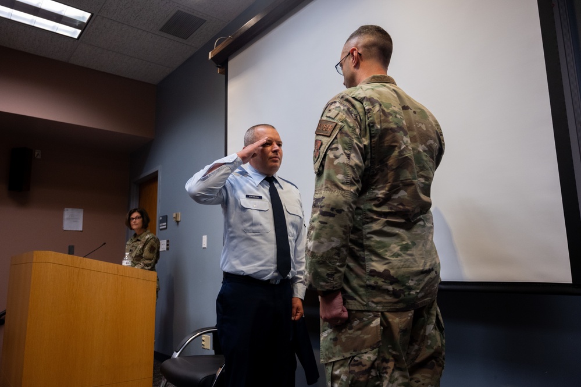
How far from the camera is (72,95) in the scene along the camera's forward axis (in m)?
4.31

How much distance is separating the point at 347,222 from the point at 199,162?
2877 millimetres

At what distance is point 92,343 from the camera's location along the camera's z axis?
2.17 meters

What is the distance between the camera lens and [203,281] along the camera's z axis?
11.5 ft

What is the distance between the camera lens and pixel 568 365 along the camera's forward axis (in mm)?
1321

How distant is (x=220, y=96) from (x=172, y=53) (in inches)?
37.7

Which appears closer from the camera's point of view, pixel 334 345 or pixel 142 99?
pixel 334 345

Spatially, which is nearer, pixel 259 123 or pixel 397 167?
pixel 397 167

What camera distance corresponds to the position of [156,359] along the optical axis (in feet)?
13.5

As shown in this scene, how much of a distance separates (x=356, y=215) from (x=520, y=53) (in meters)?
0.90

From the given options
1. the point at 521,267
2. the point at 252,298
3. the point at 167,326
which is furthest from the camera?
the point at 167,326

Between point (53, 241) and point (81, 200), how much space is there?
561 mm

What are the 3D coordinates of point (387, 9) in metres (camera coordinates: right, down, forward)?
(0.45, -0.85, 1.93)

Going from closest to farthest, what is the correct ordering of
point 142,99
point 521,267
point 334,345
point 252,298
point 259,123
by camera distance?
1. point 334,345
2. point 521,267
3. point 252,298
4. point 259,123
5. point 142,99

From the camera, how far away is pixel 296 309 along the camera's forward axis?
1881mm

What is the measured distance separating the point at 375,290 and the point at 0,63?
173 inches

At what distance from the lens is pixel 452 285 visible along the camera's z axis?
157 cm

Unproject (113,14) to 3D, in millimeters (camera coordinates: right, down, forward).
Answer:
(-1468, -1482, 3451)

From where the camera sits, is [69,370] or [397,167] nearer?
[397,167]

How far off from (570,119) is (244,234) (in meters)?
1.28

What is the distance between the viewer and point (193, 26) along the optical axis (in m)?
3.63

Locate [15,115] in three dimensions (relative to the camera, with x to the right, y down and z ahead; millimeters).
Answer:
(-2646, -751, 4020)

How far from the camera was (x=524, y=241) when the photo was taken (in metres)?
1.38
